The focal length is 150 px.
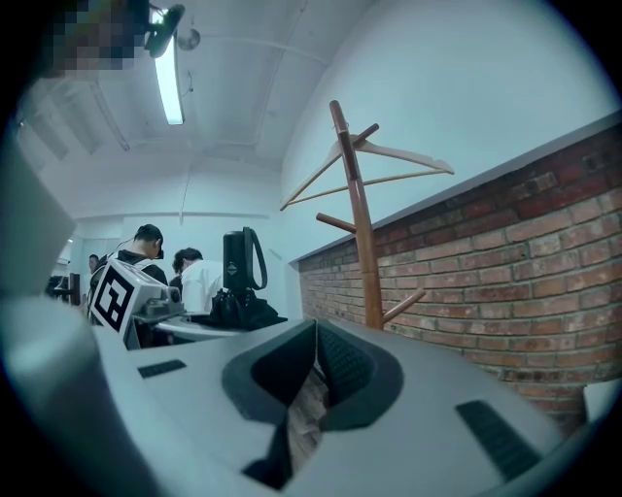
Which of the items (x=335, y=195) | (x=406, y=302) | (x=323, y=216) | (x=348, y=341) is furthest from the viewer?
(x=335, y=195)

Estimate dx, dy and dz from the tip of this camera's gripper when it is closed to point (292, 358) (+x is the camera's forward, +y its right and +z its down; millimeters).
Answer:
(-34, -6, 12)

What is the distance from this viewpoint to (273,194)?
2202mm

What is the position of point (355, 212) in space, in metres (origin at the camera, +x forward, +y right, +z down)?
(0.273, 0.080, -0.067)

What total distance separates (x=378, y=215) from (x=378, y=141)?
1.171 feet

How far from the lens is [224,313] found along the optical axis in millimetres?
124

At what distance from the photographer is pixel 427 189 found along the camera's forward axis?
38.9cm

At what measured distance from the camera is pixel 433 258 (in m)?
0.487

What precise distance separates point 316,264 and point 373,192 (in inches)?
38.43

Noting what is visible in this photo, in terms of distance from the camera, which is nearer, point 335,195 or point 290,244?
point 335,195

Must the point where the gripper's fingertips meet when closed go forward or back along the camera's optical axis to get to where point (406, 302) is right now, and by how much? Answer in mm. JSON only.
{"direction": "forward", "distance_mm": 114}

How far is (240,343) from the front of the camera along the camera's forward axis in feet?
0.197

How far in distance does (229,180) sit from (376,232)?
2.217 m

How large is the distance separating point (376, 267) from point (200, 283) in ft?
3.345

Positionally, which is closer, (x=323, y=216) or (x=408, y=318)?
(x=323, y=216)

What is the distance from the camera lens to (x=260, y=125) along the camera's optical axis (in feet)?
5.220

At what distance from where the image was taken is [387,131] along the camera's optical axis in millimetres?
507

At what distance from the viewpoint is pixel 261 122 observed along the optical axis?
5.084 ft

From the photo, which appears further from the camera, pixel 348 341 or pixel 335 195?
pixel 335 195

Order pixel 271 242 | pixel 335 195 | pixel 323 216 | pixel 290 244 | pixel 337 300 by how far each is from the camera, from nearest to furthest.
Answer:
pixel 323 216 → pixel 335 195 → pixel 337 300 → pixel 290 244 → pixel 271 242

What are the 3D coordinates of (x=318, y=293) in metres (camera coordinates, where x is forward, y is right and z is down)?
(1.423, 0.044, 0.469)

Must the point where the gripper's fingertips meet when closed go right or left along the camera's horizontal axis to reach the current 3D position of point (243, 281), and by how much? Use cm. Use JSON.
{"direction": "left", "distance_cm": 6.7}

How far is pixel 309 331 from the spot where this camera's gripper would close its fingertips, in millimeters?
15

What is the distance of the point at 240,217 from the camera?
1.930 m

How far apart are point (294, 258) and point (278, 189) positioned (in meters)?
1.278

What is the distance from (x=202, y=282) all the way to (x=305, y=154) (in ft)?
4.854

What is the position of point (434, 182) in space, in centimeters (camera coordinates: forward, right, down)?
(36.3, 38.0, -20.1)
